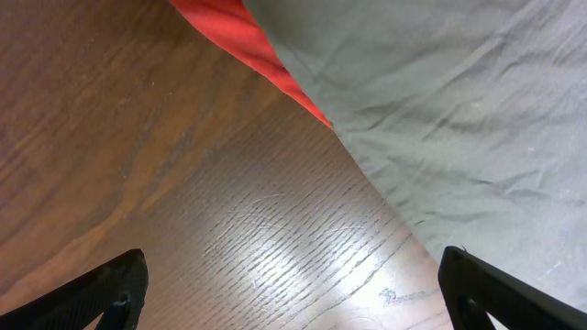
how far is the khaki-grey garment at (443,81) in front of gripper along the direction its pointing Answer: Roughly 13 centimetres.
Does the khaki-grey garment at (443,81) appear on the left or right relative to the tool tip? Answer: I'd say right.
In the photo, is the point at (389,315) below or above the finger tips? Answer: In the photo, the point at (389,315) is below the finger tips.
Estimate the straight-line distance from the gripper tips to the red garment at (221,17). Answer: Estimated at 16 centimetres.
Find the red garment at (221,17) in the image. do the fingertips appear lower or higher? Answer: In the image, the fingertips appear lower than the red garment at (221,17).
